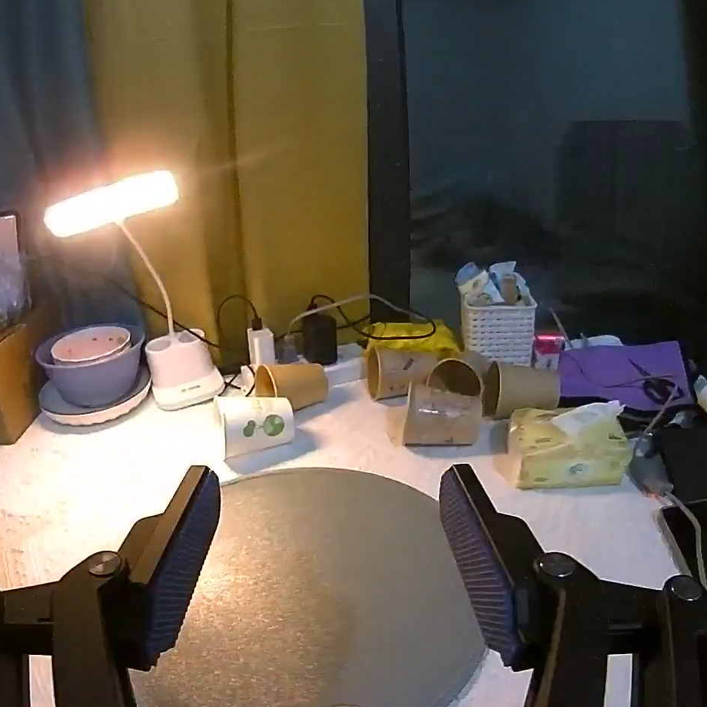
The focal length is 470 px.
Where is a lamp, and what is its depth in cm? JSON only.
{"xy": [186, 376], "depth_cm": 65.1}
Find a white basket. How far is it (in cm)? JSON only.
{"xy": [496, 331], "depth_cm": 60.2}
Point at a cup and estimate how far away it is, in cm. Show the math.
Position in the image: (253, 424)
Edge pixels: (221, 428), (293, 414)
Size in the image = √((293 - 221)² + (428 - 414)²) = 73 px
Actual size ≈ 8.2 cm
Distance from the camera = focal length · actual size / size in the image = 470 · 8.2 / 73 = 52.8 cm
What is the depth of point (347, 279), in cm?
66.7
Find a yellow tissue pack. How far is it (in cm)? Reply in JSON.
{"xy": [547, 455], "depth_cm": 40.3}
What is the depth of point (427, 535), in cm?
37.9
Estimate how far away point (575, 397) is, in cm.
51.5
